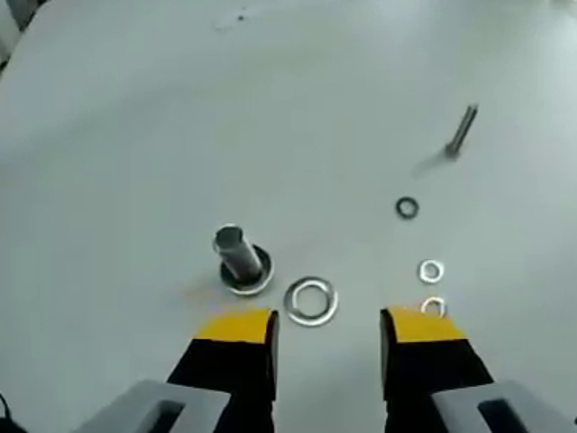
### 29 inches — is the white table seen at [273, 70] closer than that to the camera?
yep

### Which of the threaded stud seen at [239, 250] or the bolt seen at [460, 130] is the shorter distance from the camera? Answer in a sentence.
Pretty sure it's the threaded stud.

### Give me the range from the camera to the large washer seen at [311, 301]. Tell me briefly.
Roughly 8.6 inches.

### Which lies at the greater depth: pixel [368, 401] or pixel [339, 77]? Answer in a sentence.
Pixel [339, 77] is further away.

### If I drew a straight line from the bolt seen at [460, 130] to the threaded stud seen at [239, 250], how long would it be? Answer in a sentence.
I'd say 7.8 inches.

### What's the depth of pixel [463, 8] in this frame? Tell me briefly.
Maybe 15.5 inches.

